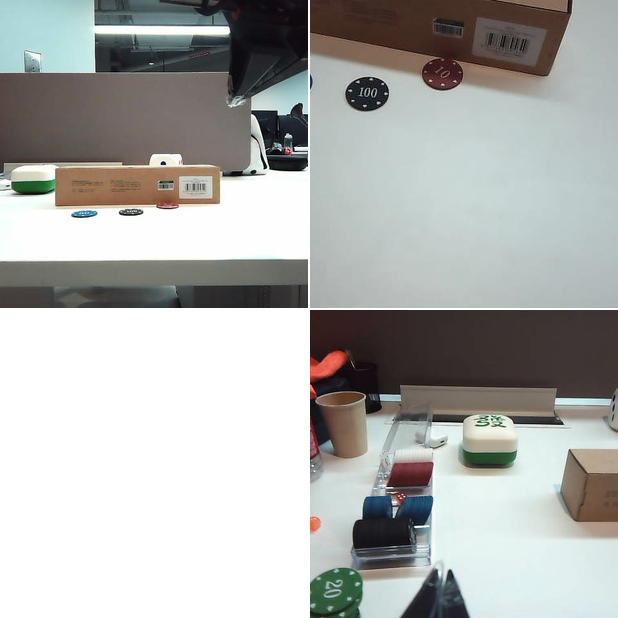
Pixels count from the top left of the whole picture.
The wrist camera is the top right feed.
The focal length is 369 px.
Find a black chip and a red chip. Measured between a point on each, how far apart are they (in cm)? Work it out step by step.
Black chip: at (368, 93), depth ~ 33.1 cm
Red chip: at (441, 73), depth ~ 34.5 cm
Gap in the image plane ~ 7.0 cm
Depth gap = 34.5 - 33.1 = 1.4 cm
Total distance = sqrt(gap in the image plane**2 + depth gap**2) = sqrt(7.0**2 + 1.4**2) = 7.1 cm
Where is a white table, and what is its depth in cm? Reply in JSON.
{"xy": [511, 214], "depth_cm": 27.6}
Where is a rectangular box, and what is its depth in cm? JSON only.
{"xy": [406, 16], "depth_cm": 32.9}
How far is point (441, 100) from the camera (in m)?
0.330
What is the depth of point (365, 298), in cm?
24.3
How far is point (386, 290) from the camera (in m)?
0.246
